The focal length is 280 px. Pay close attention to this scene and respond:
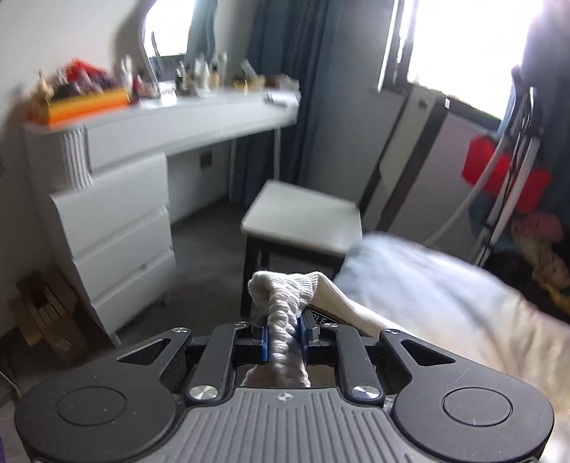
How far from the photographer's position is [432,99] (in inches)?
23.62

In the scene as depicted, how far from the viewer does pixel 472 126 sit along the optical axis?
105.2 centimetres

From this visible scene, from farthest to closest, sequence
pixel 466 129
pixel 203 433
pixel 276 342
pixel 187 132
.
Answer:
pixel 466 129 > pixel 187 132 > pixel 276 342 > pixel 203 433

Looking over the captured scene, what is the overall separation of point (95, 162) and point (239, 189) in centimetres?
121.4

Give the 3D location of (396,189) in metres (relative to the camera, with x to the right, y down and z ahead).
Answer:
(0.305, -0.118, 0.704)

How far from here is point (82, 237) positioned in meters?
0.582

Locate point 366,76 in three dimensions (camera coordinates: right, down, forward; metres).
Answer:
(0.440, -0.847, 1.279)

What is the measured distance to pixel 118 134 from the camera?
0.576 metres

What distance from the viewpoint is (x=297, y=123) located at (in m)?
1.478

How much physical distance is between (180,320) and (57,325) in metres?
0.505

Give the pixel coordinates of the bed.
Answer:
[449,295]

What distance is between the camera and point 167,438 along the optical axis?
4.0 cm

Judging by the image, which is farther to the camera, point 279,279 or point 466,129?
point 466,129

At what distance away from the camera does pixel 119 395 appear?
0.049 metres

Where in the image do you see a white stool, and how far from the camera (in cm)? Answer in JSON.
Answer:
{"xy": [301, 221], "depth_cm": 92.6}

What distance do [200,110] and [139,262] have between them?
1.758 ft

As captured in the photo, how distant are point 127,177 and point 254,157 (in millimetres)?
1024

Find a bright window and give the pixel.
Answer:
[468,43]

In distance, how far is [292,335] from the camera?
109 mm

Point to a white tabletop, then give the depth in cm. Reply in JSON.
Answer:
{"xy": [193, 121], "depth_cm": 79.8}

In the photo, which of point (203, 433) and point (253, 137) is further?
point (253, 137)
